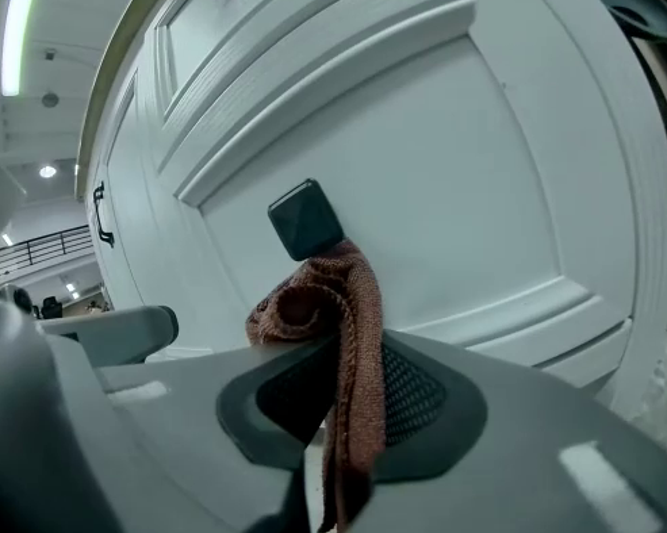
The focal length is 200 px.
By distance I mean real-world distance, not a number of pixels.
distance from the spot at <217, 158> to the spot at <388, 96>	10.7 centimeters.
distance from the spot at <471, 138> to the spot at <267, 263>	13.0 centimeters.
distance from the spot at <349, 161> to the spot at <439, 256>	6.2 centimeters.
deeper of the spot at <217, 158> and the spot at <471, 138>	The spot at <217, 158>.
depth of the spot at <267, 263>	13.0 centimeters.
